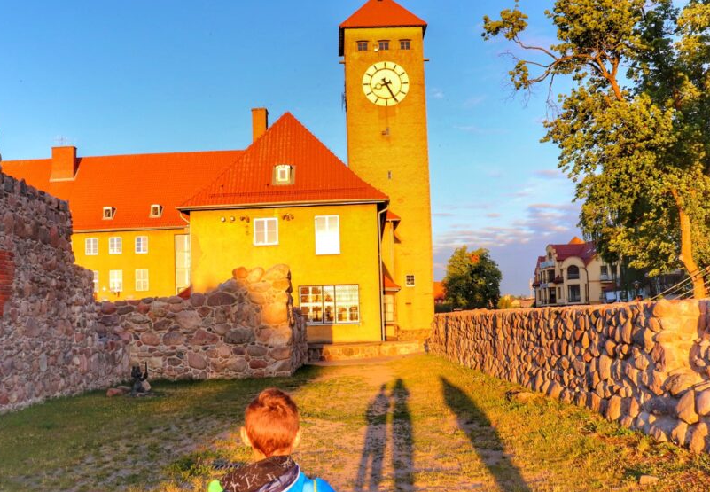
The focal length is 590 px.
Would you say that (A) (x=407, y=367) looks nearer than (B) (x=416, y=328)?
Yes

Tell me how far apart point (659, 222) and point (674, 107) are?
3787 millimetres

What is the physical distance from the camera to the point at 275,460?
229cm

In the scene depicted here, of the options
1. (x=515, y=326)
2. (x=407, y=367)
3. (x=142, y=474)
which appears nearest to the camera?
(x=142, y=474)

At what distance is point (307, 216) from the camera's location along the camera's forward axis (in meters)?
25.4

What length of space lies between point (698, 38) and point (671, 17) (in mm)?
2028

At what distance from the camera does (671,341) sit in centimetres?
662

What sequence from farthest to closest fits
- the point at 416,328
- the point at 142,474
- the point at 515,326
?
the point at 416,328, the point at 515,326, the point at 142,474

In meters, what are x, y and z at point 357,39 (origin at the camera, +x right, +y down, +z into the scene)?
(0.15, -12.41, 35.86)

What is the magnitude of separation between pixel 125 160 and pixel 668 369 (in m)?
45.4

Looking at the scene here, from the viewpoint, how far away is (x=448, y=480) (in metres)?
5.61

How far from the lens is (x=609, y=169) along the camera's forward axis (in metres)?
18.7

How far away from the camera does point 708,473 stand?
16.4 ft

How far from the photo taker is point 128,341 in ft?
49.5

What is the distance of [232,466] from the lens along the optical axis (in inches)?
244

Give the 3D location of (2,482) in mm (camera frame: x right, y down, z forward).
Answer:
(-3449, 2314, 5559)

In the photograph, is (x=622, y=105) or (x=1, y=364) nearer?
(x=1, y=364)

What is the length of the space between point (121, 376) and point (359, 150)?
896 inches

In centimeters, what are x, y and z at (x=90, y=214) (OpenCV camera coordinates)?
(-1922, -224, 4235)

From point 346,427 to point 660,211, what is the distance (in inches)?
623

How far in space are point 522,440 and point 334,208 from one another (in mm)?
18947

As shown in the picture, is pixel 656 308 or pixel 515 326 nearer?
pixel 656 308

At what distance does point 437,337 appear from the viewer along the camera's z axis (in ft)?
76.2
